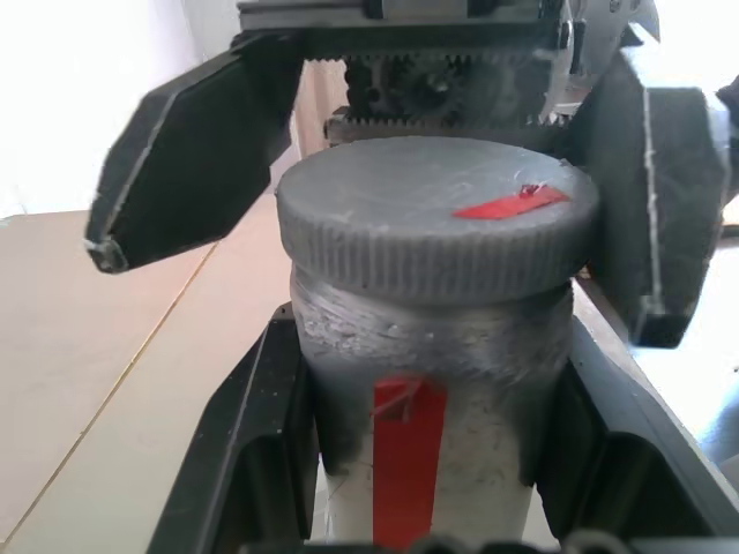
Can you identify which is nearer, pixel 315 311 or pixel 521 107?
pixel 315 311

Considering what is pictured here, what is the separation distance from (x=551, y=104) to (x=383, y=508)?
81 millimetres

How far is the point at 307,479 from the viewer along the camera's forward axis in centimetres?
6.8

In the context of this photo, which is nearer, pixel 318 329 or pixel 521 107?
pixel 318 329

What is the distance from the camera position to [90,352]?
39.3 centimetres

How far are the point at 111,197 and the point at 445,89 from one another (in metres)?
0.068

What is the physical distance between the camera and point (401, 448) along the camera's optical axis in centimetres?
6.4

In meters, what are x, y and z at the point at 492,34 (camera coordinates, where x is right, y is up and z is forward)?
(0.023, 0.046, 0.085)

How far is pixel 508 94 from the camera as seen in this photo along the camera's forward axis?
3.61 inches

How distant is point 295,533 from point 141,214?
5.2cm

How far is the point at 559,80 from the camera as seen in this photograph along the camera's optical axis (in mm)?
87

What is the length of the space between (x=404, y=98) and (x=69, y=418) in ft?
1.137

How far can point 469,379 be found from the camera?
0.059 metres

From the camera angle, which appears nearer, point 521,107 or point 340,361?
point 340,361

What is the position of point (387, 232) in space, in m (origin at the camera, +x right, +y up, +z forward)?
(0.002, 0.005, 0.052)

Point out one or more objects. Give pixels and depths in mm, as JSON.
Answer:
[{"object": "jar", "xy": [475, 346], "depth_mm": 57}]

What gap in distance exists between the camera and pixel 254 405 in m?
0.060

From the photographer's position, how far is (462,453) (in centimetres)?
6.4
